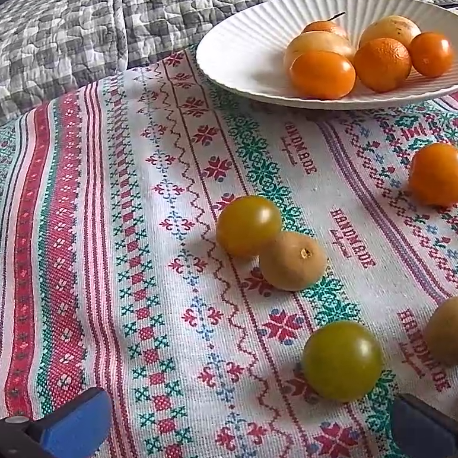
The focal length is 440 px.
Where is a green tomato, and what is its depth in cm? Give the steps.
Location: (344, 362)
Edge pixels: (320, 328), (364, 394)
Apparent span = sqrt((364 - 320)^2 + (394 - 328)^2) = 79 px
True span: about 2.9 cm
Distance = focal length * true span / apparent span = 440 * 2.9 / 79 = 16.2 cm
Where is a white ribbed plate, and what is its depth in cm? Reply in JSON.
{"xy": [241, 54], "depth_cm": 30.0}
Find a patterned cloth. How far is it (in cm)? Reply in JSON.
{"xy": [54, 260], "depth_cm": 22.4}
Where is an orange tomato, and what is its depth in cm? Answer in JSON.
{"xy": [442, 174], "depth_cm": 20.0}
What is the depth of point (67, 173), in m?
0.283
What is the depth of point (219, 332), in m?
0.189
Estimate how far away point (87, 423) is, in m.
0.124
